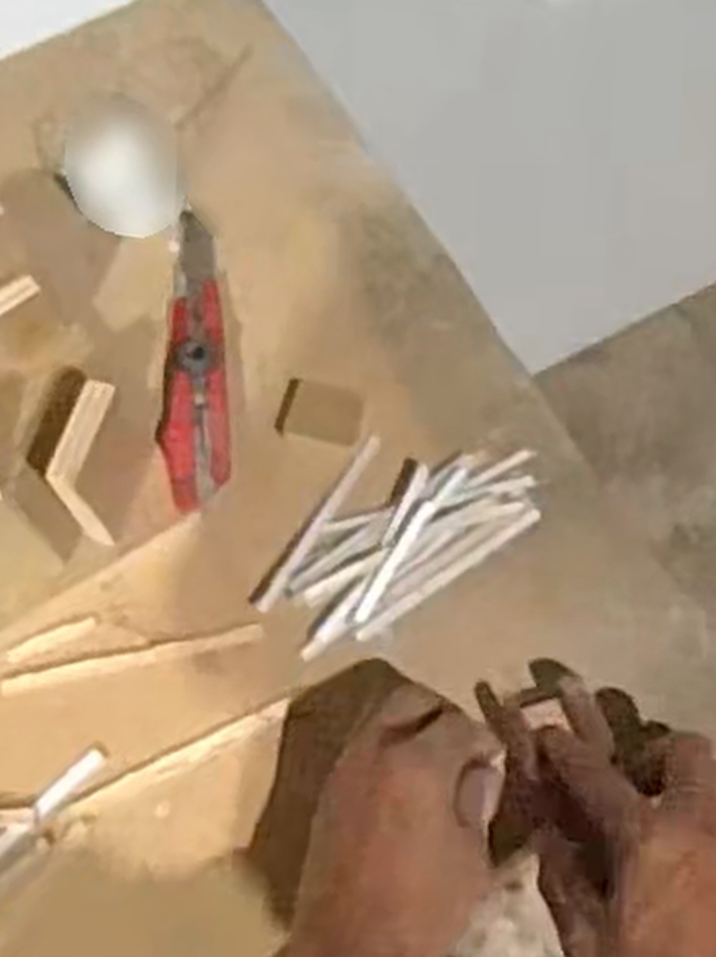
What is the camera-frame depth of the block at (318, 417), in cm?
63.7
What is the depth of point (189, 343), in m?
0.646
